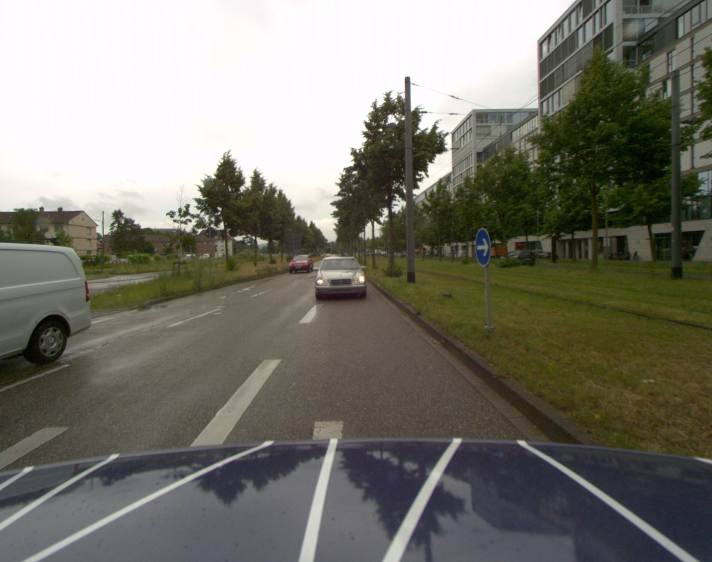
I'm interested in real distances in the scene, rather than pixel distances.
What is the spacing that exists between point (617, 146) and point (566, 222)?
76.7ft

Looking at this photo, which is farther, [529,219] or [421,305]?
[529,219]

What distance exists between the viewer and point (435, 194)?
50.7 m

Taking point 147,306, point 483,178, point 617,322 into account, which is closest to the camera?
point 617,322

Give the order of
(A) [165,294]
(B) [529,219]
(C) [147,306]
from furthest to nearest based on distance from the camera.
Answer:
(B) [529,219], (A) [165,294], (C) [147,306]

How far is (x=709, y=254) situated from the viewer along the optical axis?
40.8m

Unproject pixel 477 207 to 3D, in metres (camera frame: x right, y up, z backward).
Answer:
(12.51, 7.74, -38.53)

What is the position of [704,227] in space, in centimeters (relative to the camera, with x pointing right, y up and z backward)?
(3686, 584, -4105)

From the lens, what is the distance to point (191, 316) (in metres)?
10.6

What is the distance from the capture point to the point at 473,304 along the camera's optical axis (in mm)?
10433

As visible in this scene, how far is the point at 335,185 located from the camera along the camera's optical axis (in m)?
29.7

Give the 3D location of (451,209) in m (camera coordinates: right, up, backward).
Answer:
(12.46, 9.63, -48.90)

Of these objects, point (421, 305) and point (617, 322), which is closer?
point (617, 322)

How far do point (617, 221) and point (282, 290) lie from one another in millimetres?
29664

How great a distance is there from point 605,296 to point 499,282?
536 centimetres

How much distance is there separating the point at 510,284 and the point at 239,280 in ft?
47.2

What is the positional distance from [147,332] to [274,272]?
66.9 ft

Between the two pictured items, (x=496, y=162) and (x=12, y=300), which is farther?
(x=496, y=162)

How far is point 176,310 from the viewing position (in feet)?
38.8

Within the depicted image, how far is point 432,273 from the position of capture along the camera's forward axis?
24132 millimetres

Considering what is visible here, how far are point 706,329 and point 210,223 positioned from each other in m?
28.6

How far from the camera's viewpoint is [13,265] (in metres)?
4.97

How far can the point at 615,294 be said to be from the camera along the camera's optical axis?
12.1m
